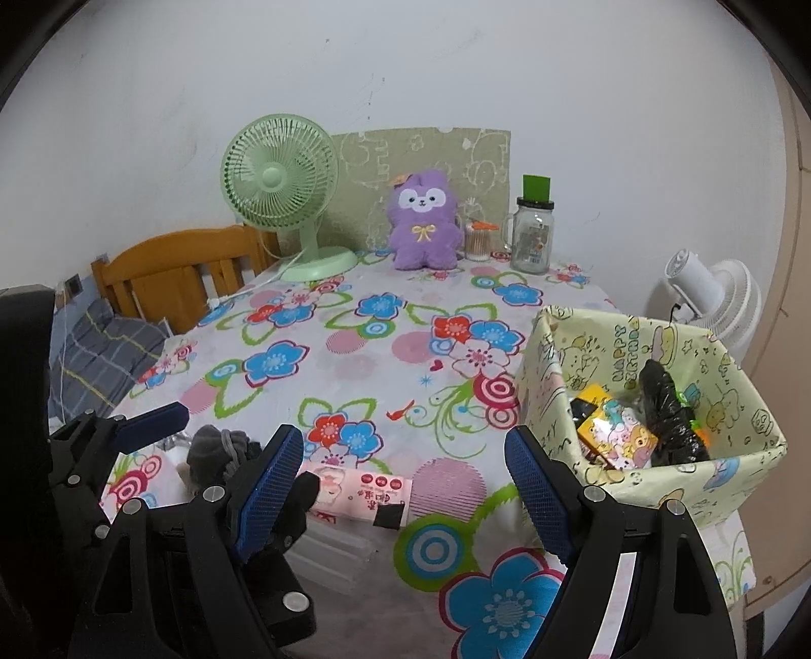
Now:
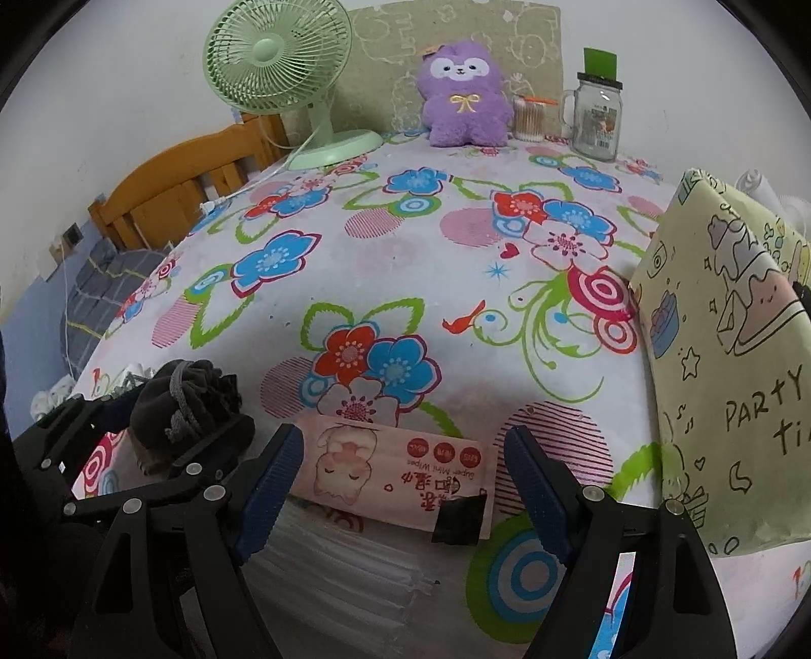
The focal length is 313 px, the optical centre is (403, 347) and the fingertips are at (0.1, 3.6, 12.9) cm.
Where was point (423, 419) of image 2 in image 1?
[371, 465]
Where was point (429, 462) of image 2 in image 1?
[373, 486]
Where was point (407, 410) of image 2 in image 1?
[362, 461]
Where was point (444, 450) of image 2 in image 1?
[381, 480]
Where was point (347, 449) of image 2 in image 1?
[328, 479]
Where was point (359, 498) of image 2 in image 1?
[334, 503]
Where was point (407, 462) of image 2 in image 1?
[361, 485]
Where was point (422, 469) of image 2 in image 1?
[369, 489]
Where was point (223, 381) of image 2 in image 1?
[254, 446]
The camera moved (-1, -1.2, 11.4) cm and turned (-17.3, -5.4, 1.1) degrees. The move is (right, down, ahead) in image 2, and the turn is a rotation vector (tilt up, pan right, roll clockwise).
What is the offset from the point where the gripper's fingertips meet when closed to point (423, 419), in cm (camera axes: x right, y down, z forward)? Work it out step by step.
In image 1: (371, 465)
Lens distortion: too large to triangulate
Depth by eye ~ 13.9 cm
Right of the camera = (x - centre x) * depth / focal length = (423 - 403) * 13.9 / 313 = 0.9 cm
Down from the camera = (y - centre y) * depth / focal length = (419 - 347) * 13.9 / 313 = 3.2 cm
From the fingertips = (right, down, depth) - fingertips = (0.9, 3.2, 13.9) - (0.1, 3.6, 12.9) = (0.8, -0.4, 1.0) cm
Would closing now pinch that exact spot? maybe
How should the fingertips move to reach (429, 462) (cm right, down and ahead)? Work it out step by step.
In image 1: (373, 486)
Lens distortion: too large to triangulate
Depth by eye ~ 11.8 cm
Right of the camera ~ 1.0 cm
Down from the camera ~ 4.6 cm
From the fingertips = (right, down, depth) - fingertips = (1.0, 4.6, 11.8) - (0.1, 3.6, 12.9) = (0.9, 1.0, -1.1) cm
Would closing now pinch that exact spot? yes
